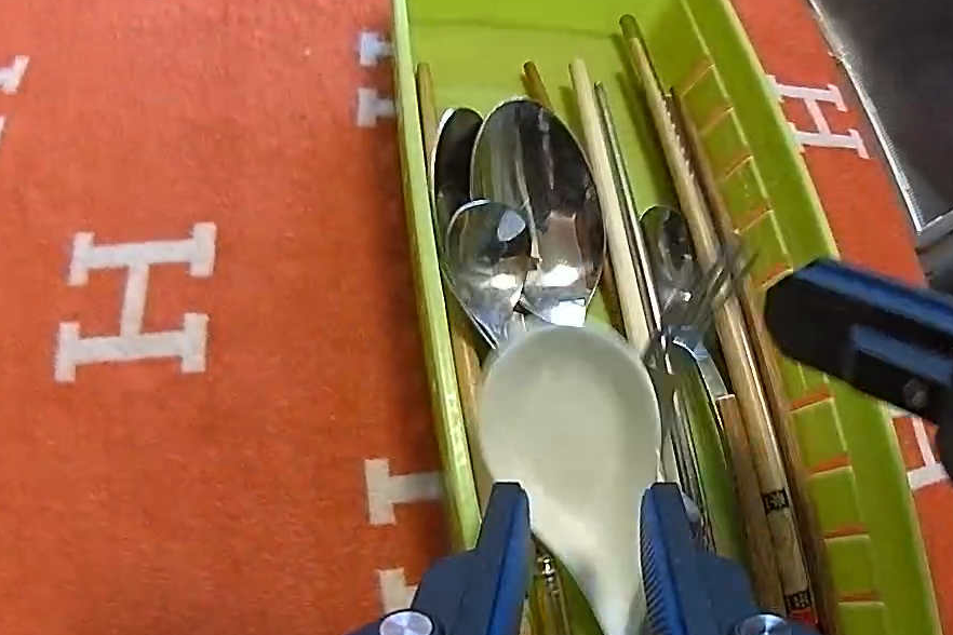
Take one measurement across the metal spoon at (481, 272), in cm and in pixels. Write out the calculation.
Real size ≈ 3.0 cm
Endpoints: (469, 314), (502, 204)
Size in the image = √((502 − 469)² + (314 − 204)²) = 115 px
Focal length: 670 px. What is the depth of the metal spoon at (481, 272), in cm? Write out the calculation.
Distance from the camera = focal length × real size / size in the image = 670 × 3.0 / 115 = 17.5 cm
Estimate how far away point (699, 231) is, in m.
0.21
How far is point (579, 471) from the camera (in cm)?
15.6
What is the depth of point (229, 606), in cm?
13.8
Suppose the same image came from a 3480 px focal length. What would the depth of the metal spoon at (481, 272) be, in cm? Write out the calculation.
Distance from the camera = focal length × real size / size in the image = 3480 × 3.0 / 115 = 90.8 cm
